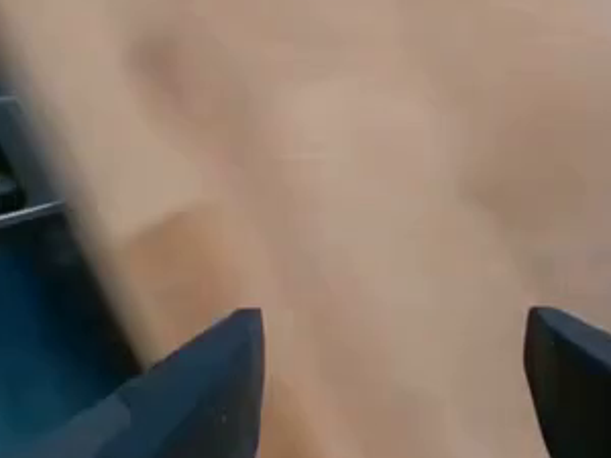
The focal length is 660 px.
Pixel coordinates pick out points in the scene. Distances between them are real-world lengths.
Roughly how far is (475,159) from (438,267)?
0.108 feet

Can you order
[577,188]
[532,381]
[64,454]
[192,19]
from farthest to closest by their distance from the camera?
1. [192,19]
2. [577,188]
3. [532,381]
4. [64,454]

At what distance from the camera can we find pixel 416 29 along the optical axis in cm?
17.5

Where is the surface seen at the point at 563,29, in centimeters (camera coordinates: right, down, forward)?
(6.3, -4.9, 15.8)

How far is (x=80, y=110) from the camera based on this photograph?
0.770ft

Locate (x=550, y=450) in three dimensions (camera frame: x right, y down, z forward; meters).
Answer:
(0.036, 0.032, 0.094)

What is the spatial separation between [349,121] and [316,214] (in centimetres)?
3.1

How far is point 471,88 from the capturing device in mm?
172

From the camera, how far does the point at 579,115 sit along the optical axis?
6.32 inches

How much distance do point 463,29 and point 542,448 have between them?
0.118 meters

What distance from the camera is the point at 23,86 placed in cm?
24.4

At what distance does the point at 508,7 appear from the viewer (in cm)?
16.3

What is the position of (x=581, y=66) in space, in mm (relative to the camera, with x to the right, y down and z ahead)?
(68, -40, 158)

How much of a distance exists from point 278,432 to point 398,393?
0.050 metres

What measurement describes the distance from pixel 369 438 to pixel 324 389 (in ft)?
0.069

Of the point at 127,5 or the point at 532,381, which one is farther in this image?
the point at 127,5

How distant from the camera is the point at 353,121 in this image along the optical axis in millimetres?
190

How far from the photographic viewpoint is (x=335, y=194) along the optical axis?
0.198 m

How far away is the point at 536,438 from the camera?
184 millimetres

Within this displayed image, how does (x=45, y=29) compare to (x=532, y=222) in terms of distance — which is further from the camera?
(x=45, y=29)

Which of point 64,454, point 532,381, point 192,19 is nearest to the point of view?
point 64,454

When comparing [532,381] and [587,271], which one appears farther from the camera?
[587,271]
